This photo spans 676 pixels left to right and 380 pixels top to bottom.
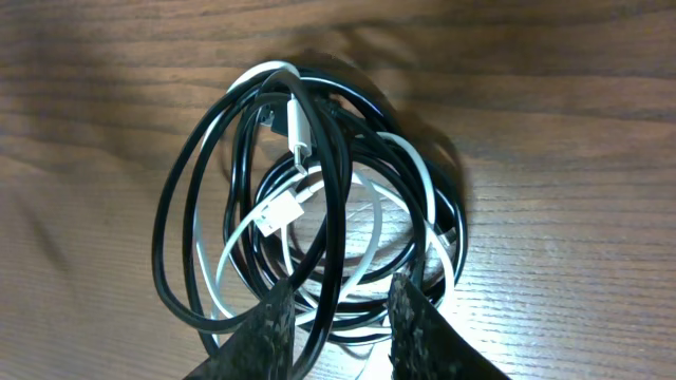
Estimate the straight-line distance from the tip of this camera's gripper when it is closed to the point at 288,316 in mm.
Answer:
13

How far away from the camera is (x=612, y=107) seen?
12.5cm

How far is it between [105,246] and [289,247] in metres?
0.14

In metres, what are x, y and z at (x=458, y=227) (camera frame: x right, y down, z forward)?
(0.051, 0.016, 0.141)

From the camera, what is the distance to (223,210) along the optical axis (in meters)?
0.19

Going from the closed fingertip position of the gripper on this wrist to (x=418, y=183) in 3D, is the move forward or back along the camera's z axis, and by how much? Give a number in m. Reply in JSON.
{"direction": "forward", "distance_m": 0.042}

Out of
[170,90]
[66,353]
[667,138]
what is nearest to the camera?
[667,138]

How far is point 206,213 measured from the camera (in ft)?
0.63

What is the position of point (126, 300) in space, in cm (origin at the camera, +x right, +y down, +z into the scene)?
(-13.9, 7.5, 22.6)

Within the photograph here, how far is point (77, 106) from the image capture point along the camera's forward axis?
0.20 m

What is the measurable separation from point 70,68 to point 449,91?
215 mm

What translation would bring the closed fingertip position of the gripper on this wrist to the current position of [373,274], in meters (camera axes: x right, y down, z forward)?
(0.018, 0.005, 0.062)

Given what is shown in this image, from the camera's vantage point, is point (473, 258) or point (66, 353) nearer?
point (473, 258)

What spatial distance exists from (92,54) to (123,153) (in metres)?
0.06

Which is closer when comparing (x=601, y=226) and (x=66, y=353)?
(x=601, y=226)

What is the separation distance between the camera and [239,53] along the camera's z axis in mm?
166

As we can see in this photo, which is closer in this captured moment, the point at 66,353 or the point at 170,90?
the point at 170,90

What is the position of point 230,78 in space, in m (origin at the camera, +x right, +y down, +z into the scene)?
(-0.052, -0.055, 0.170)

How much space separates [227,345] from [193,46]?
0.16m

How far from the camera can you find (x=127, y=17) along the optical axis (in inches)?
7.17

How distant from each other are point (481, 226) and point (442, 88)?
0.201 ft

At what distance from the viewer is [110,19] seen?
18.6 cm

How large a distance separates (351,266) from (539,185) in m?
0.09

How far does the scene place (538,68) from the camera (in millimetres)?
129

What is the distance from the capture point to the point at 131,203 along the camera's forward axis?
0.679 ft

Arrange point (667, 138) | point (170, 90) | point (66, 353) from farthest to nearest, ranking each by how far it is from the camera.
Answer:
point (66, 353) → point (170, 90) → point (667, 138)

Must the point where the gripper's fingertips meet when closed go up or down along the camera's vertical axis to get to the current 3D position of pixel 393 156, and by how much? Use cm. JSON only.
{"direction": "up", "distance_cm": 4.7}
